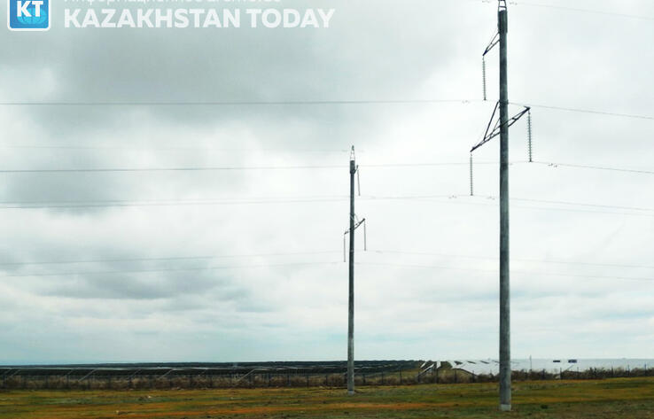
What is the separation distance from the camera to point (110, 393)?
2275 inches

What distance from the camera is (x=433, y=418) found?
2955cm

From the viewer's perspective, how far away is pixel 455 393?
4950 cm

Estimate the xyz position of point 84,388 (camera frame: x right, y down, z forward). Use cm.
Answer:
(-2242, 1656, 6725)

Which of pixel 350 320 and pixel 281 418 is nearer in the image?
pixel 281 418

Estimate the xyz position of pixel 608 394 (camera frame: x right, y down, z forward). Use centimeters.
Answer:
(1767, 1163, 4566)

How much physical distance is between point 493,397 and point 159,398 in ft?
73.6

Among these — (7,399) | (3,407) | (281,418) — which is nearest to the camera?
(281,418)

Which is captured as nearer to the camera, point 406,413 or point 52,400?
point 406,413

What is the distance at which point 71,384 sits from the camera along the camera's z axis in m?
71.2

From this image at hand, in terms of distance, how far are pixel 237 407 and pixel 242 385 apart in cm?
3031

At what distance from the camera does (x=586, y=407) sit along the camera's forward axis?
113 feet

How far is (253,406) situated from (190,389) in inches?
1051

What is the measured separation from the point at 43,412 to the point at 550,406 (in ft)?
84.7

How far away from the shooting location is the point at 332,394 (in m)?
50.6

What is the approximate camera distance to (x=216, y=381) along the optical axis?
7344cm

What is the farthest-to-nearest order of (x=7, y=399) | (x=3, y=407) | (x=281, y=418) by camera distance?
(x=7, y=399) → (x=3, y=407) → (x=281, y=418)

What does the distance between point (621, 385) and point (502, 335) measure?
104ft

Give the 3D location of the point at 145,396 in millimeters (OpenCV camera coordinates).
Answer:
(-12890, 13299, 51719)

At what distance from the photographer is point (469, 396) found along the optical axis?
4572cm

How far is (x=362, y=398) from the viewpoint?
45062mm

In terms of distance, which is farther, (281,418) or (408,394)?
(408,394)

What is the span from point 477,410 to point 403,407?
430 centimetres
